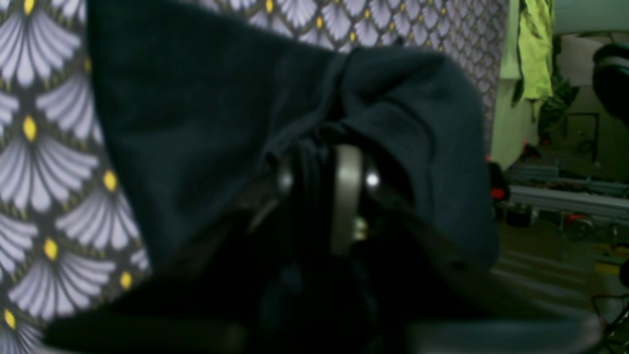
Relative to the camera, the point at [251, 57] sits at a depth of 12.0 cm.
The vector from the point at [251, 57] to the point at [483, 29] has a length of 44.4 cm.
As for the point at [483, 29] and the point at [63, 118], the farther away is the point at [483, 29].
From where the picture was taken, the point at [192, 134] is about 10.6 cm away.
The estimated depth of the point at [60, 167] from the camera is 8.9 cm.
